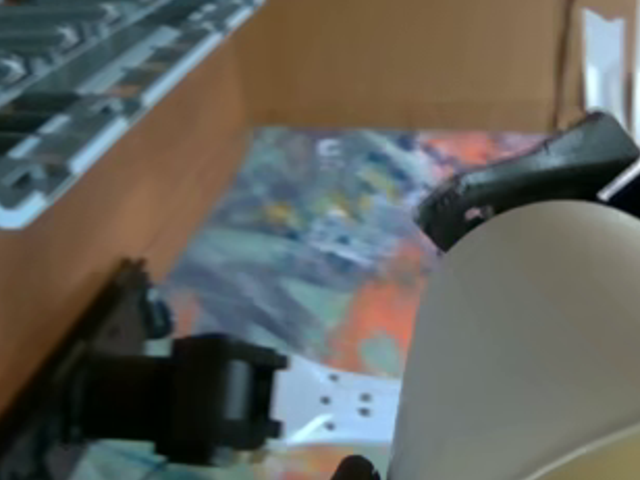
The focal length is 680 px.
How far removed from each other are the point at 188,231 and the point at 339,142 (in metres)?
0.324

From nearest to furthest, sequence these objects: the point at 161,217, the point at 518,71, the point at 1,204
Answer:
the point at 1,204
the point at 161,217
the point at 518,71

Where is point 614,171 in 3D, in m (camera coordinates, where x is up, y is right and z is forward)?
(0.019, 0.082, 0.181)

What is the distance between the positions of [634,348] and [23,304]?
0.488 meters

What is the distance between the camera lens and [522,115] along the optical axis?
0.896 metres

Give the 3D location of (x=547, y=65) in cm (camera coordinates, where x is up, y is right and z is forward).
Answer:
(22.7, 29.7, 85.6)

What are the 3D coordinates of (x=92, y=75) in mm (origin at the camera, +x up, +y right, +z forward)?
(112, -153, 480)

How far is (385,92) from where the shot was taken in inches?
36.03

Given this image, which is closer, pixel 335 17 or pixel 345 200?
pixel 335 17

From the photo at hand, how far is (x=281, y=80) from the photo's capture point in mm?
930

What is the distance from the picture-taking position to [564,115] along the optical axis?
881mm

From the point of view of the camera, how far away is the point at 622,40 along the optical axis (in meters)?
0.821

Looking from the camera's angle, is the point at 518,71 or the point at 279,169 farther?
the point at 279,169

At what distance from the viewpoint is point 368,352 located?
3.818 ft

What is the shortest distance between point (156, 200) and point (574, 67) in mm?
547

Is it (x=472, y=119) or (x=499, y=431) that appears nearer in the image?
(x=499, y=431)

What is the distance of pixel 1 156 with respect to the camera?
0.375m

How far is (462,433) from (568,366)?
13 millimetres

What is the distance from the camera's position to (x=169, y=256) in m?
0.723

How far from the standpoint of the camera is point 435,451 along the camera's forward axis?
7.3 cm

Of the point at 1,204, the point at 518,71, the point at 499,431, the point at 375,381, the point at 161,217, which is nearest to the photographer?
the point at 499,431

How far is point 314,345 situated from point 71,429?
709 millimetres
